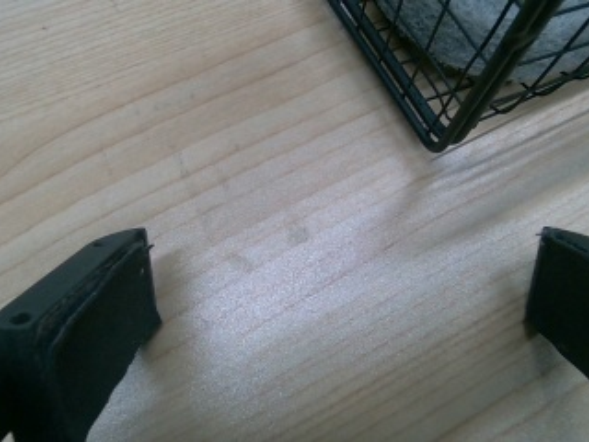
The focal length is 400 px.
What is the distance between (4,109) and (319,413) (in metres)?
0.127

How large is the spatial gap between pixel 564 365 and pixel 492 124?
0.221 ft

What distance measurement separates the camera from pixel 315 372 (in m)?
0.095

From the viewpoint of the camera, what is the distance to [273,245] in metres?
0.106

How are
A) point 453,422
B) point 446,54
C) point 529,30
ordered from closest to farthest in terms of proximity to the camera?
point 529,30
point 453,422
point 446,54

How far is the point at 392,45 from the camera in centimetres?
12.7

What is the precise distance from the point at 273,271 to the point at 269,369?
0.024 metres

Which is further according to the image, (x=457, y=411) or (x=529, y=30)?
(x=457, y=411)

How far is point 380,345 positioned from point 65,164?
100 millimetres

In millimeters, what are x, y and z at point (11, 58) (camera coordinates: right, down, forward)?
(-91, -53, 129)

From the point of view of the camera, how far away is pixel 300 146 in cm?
11.6

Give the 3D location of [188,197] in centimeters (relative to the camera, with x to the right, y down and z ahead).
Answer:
(-2.9, -0.6, 11.1)

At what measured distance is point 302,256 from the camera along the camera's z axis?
0.105 meters

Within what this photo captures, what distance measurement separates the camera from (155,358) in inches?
3.81

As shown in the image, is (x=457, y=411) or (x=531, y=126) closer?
(x=457, y=411)

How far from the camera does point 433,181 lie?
0.111 m

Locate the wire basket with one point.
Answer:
(448, 83)

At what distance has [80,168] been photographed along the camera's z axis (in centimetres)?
11.5
